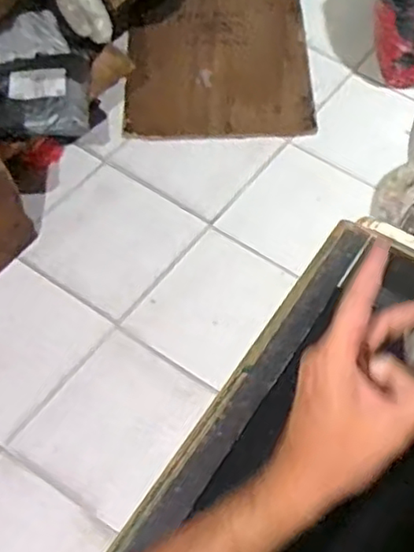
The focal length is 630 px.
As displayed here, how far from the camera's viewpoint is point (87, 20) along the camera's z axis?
1808 mm

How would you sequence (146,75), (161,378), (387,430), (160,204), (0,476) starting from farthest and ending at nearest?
(146,75) > (160,204) > (161,378) > (0,476) > (387,430)

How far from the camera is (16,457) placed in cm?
154.4

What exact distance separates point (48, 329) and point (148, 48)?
1.062 m

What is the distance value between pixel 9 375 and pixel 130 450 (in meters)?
0.365

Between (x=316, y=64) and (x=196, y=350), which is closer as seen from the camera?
(x=196, y=350)

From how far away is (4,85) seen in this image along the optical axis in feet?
6.226

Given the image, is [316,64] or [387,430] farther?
[316,64]

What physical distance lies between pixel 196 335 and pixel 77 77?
2.737 feet

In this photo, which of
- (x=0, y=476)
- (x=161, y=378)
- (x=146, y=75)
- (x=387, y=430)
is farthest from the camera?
(x=146, y=75)

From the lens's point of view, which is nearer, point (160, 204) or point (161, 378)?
point (161, 378)

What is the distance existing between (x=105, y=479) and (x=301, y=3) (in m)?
1.804

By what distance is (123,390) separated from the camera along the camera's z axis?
5.484 feet

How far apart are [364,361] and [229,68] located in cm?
190.7

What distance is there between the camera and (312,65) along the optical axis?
7.097ft

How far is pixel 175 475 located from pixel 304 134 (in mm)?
1523

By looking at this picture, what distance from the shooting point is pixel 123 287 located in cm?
177.1

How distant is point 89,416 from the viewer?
1637 mm

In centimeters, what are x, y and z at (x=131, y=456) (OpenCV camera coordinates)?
(-19.3, 47.6, 163.6)

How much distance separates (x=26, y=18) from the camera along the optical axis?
78.57 inches

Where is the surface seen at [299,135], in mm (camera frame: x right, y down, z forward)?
(301, -435, 2009)

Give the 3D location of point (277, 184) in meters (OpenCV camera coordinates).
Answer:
(0.221, -0.269, 1.916)

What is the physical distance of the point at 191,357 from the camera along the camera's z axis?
171.4 centimetres
